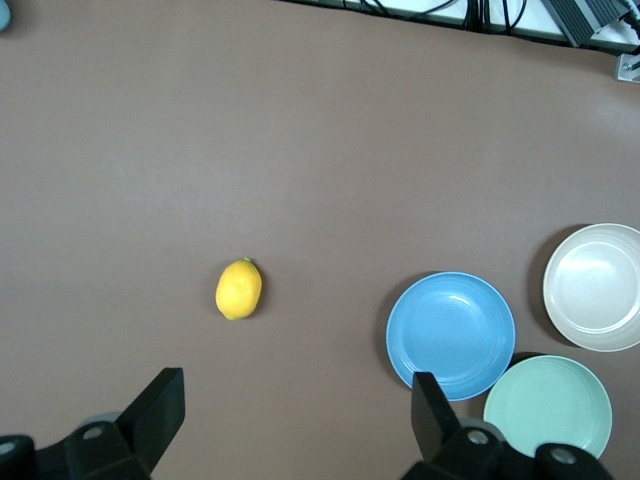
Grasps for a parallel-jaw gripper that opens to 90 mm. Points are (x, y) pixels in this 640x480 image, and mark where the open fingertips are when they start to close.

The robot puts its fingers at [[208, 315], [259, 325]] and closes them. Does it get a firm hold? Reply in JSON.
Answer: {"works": false, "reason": "slips"}

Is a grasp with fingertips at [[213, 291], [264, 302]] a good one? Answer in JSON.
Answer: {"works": true}

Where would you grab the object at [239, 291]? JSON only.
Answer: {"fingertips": [[215, 281], [267, 295]]}

